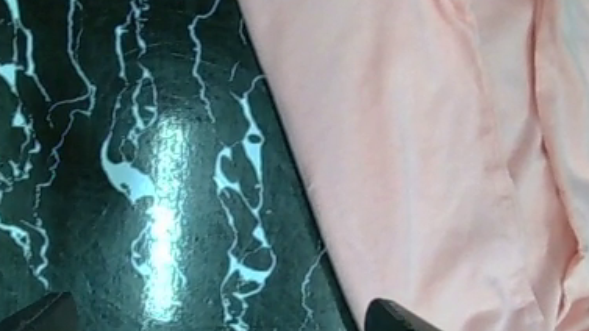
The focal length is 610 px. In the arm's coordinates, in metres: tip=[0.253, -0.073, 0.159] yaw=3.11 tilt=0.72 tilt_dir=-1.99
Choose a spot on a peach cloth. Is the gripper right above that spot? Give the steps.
Peach cloth: pixel (450, 10)
Spot straight below the gripper: (125, 212)
Error right in the picture: about 0.169 m
Error up in the picture: about 0.100 m
Picture right, in the arm's axes = (cos(yaw), sin(yaw)) = (cos(3.11), sin(3.11)) = (-1.000, 0.032)
Picture up, in the arm's axes = (-sin(yaw), cos(yaw)) = (-0.032, -1.000)
Move = error right * picture right + error up * picture up = 0.169 * (-1.000, 0.032) + 0.100 * (-0.032, -1.000) = (-0.172, -0.095) m
New position = tip + move = (0.253, -0.073) + (-0.172, -0.095) = (0.081, -0.168) m
Length of the move = sqrt((-0.172)^2 + (-0.095)^2) = 0.196 m
Lined up (within 0.02 m)? 0.196 >= 0.02, so no
